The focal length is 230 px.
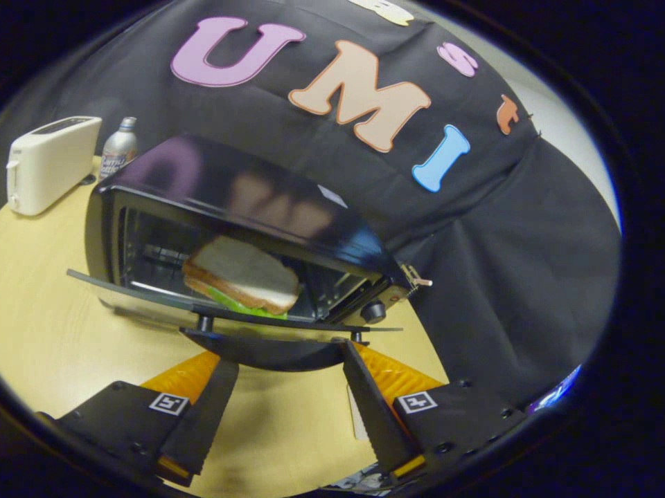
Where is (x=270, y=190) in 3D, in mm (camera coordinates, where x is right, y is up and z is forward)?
(-63, 71, 225)

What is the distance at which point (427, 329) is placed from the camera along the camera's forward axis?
3.074ft

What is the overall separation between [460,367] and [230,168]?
109.7 centimetres

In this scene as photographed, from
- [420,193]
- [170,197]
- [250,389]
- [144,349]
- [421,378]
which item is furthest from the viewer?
[420,193]

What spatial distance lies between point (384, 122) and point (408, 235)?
529 mm

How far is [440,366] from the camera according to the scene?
20.13 inches

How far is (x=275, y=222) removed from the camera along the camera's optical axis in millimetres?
175

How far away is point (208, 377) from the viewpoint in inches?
3.16

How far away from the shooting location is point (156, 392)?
4.9 centimetres

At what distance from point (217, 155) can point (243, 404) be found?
13.46 inches

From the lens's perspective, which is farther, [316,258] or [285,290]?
[285,290]

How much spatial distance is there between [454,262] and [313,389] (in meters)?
0.91

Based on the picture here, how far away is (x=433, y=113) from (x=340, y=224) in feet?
2.10

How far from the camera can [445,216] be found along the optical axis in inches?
35.91

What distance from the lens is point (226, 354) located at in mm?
98

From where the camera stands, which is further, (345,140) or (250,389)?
(345,140)

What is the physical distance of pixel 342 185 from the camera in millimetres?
661

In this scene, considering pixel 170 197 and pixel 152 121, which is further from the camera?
pixel 152 121

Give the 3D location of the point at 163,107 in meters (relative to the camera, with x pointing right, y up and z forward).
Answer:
(-0.395, 0.426, 0.335)

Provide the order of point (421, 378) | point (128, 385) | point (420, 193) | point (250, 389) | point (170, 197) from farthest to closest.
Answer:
point (420, 193)
point (250, 389)
point (170, 197)
point (421, 378)
point (128, 385)

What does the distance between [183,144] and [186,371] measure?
273mm

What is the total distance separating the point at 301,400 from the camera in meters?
0.23

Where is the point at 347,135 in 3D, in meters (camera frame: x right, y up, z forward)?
(0.053, 0.355, 0.548)
